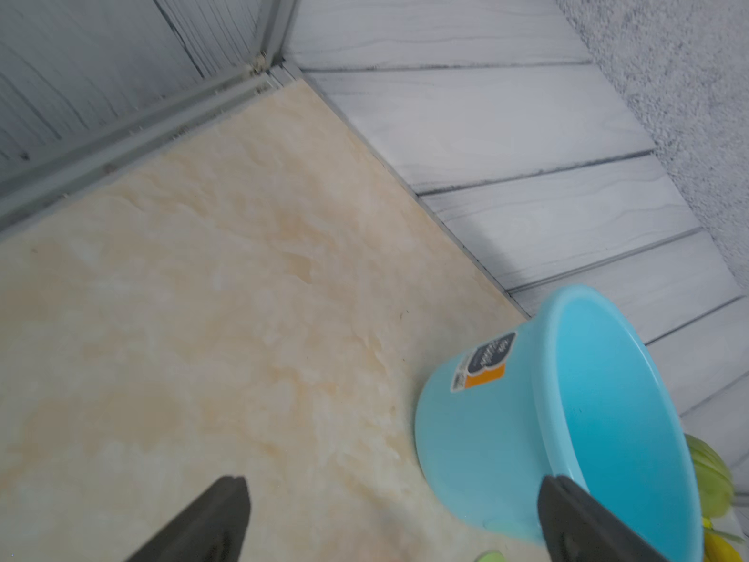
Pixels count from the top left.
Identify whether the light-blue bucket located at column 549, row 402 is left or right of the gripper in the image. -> Right, that's it.
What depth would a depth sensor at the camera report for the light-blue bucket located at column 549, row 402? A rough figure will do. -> Maybe 0.20 m.
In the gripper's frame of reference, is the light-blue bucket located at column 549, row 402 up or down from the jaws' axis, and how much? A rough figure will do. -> You'd move 0.06 m down.
